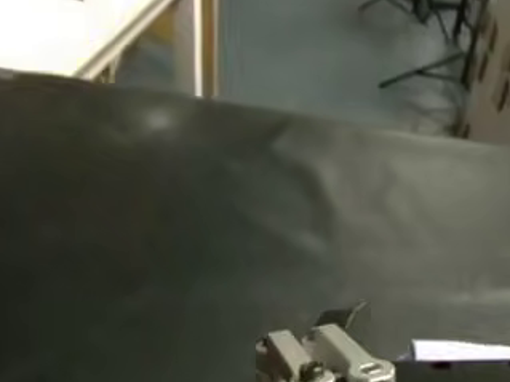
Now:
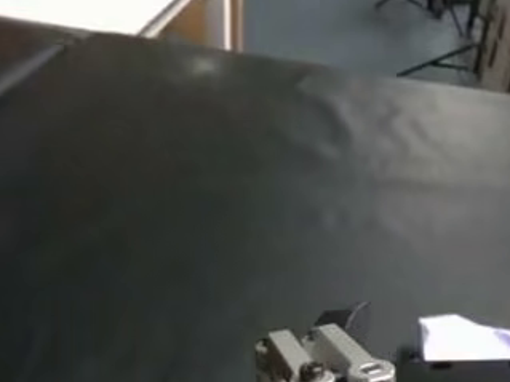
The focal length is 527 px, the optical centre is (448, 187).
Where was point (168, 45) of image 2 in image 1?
[116, 87]
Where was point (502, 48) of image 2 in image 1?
[493, 62]
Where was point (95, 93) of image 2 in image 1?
[12, 162]
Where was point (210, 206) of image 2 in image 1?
[152, 338]
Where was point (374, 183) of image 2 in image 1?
[368, 285]
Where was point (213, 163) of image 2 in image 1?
[160, 266]
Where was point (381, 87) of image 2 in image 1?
[373, 142]
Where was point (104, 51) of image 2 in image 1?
[32, 100]
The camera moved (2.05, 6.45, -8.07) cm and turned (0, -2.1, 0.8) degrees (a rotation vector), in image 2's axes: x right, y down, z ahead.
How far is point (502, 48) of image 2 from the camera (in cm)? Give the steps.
In image 1: (493, 62)
Lens distortion: small
Corrected for the turn = (493, 62) rotated by (0, 2.1, -0.8) degrees = (511, 61)
Shift in y = 61 - 48 = 13 px
Pixels from centre = 61 - 187 = -126 px
Depth = (focal length * move down - pixels from centre * move ahead) / shift = (527 * 6.45 - (-126) * (-8.07)) / 13 = (3399.15 - 1016.82) / 13 = 2382.33 / 13 = 183.3 cm
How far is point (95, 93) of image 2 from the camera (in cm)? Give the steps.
In image 1: (12, 162)
Lens distortion: too large to triangulate
Depth by eye: about 42.4 cm
